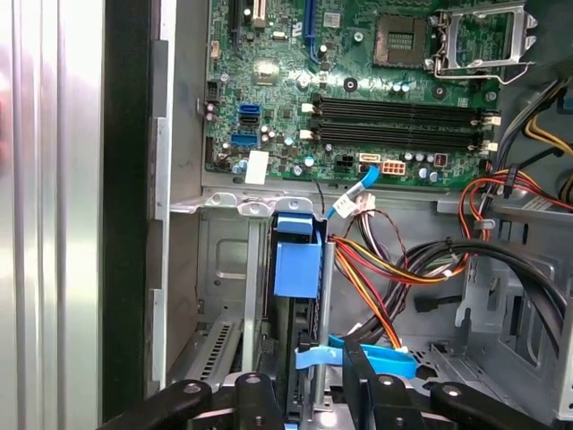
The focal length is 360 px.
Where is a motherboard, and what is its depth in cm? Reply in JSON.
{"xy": [325, 85], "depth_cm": 29.6}
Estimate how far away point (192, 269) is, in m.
0.30
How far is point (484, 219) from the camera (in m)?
0.29
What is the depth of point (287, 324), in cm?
17.8
